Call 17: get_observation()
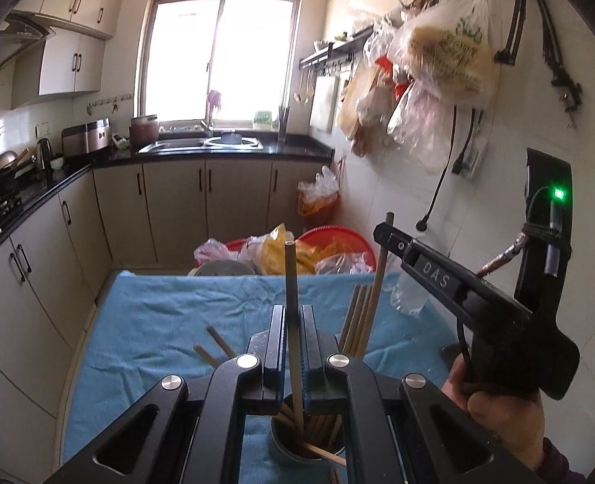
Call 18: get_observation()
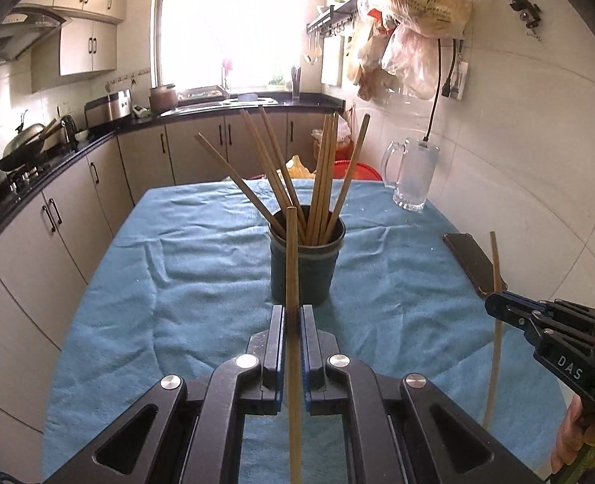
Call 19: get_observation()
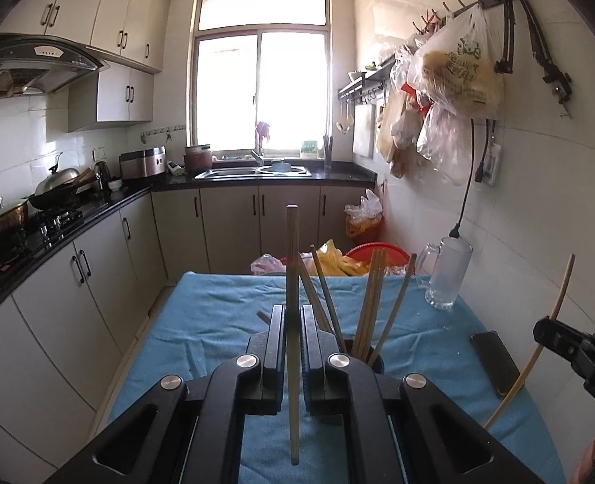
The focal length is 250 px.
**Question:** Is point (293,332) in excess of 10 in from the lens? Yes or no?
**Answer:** No

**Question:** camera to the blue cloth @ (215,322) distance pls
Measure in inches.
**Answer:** 17 in

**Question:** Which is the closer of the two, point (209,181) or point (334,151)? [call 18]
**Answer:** Point (334,151)

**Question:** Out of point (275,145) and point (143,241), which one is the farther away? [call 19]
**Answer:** Point (275,145)

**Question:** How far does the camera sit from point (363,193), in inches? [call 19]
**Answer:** 57 in

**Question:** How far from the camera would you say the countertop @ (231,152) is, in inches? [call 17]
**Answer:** 48 in

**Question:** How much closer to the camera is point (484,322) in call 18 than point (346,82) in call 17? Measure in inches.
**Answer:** 31 in

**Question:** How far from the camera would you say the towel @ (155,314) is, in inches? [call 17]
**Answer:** 15 in

